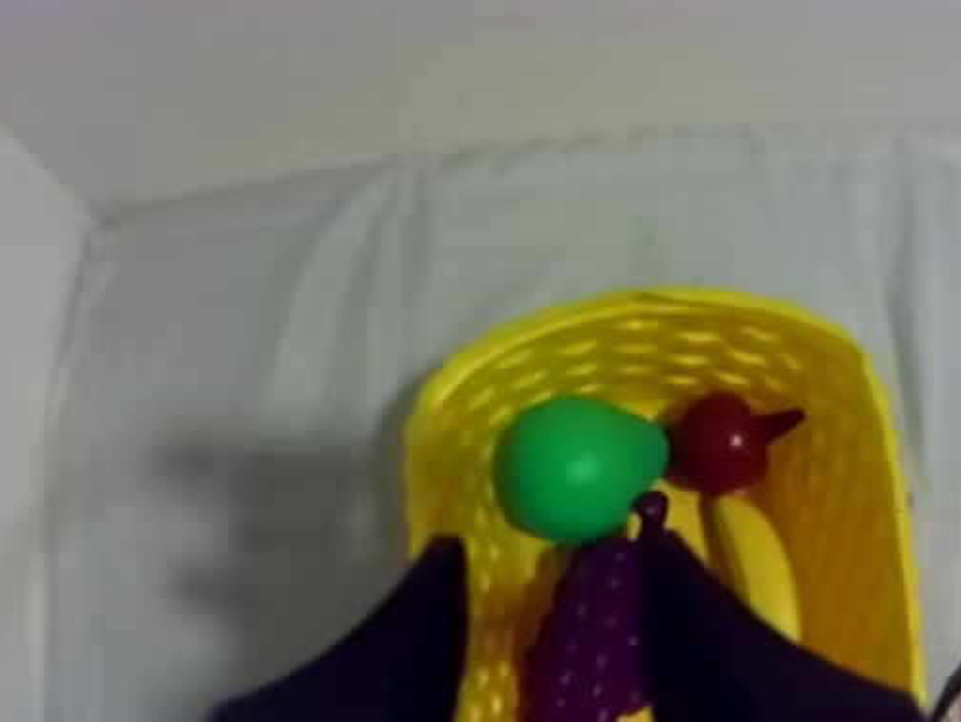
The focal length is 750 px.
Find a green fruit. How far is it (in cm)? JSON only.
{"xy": [582, 452], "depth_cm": 33.9}
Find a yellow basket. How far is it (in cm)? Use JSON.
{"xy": [635, 346], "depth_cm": 33.8}
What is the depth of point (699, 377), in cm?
35.4
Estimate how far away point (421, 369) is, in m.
0.428
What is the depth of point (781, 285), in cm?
41.4
